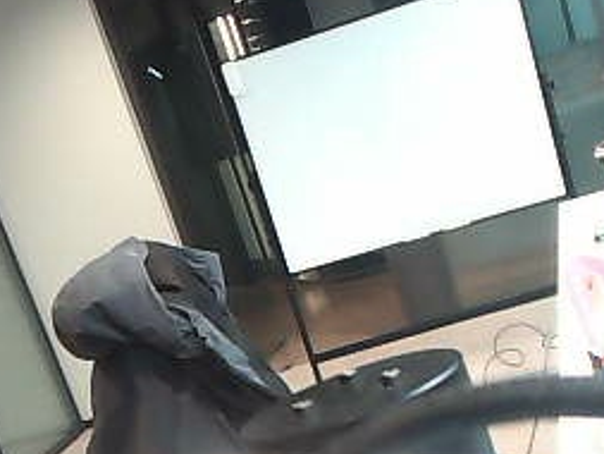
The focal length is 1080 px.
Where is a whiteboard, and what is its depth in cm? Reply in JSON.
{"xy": [397, 125], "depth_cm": 437.4}
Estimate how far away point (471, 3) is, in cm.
420.2
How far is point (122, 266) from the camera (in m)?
1.669
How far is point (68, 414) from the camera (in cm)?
601.0
